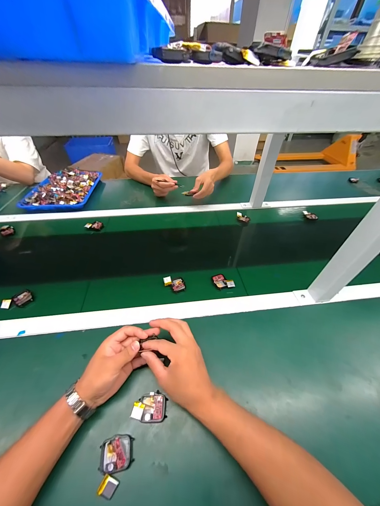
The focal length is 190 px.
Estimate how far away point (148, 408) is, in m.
0.32
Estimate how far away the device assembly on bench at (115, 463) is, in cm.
27.9
